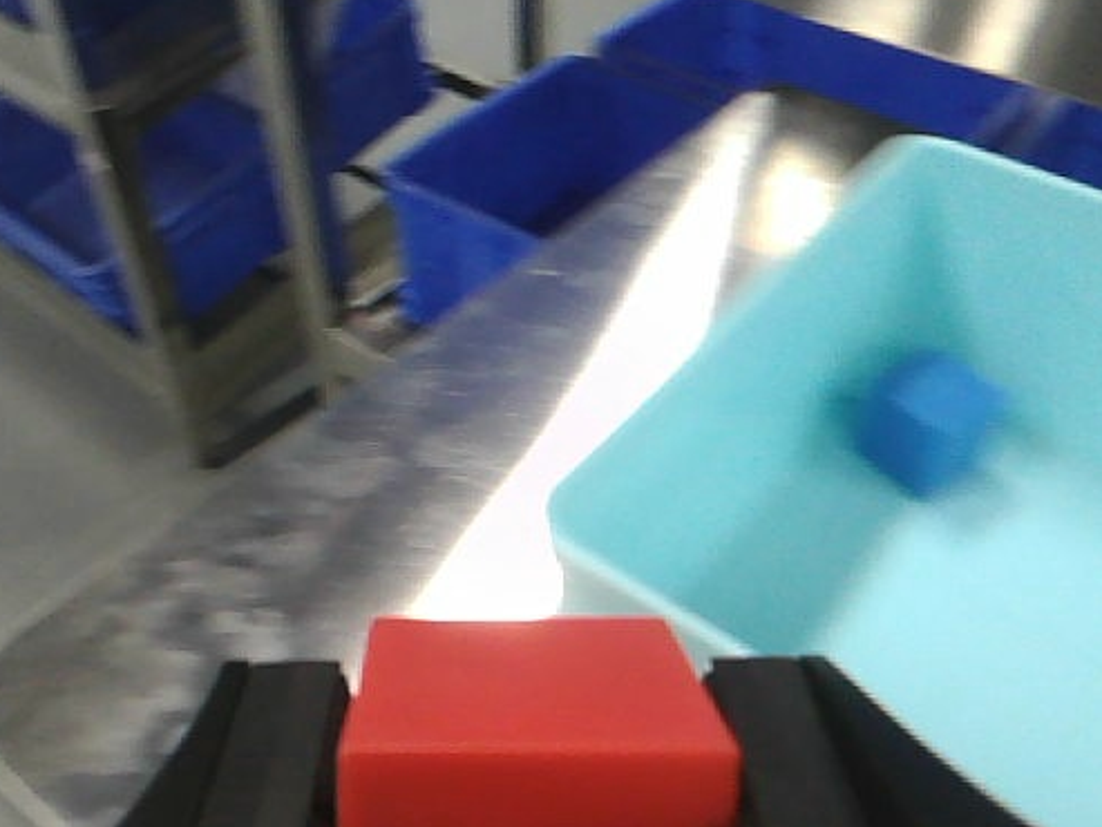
Q: Looking at the picture, what's the actual width of the small blue block?
A: 0.052 metres.
Q: How far is it from the tabletop over to the small blue block?
A: 0.204 metres.
Q: Compute the depth of the tabletop in camera coordinates.
A: 0.411 metres.
Q: please estimate depth for the small blue block
A: 0.395 metres.
